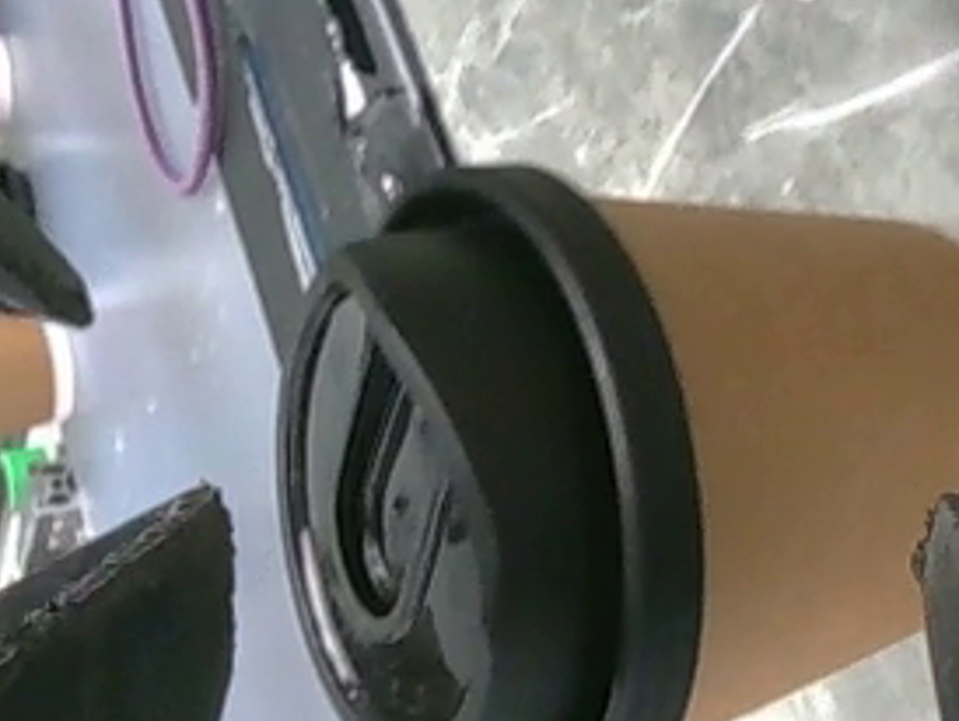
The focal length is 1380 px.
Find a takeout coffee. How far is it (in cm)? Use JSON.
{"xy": [617, 453], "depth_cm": 15.2}
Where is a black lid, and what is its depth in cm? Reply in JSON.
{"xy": [484, 442], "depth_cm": 15.2}
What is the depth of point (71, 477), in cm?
85.1
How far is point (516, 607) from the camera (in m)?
0.151
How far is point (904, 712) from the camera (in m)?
0.255
